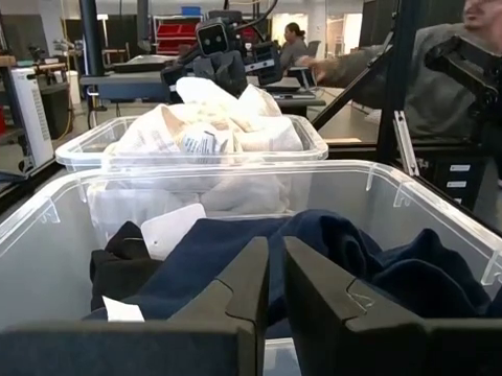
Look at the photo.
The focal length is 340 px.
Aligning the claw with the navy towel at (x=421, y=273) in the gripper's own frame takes 0.072 m to the right and 0.034 m down.
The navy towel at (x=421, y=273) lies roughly 0.088 m from the fingertips.
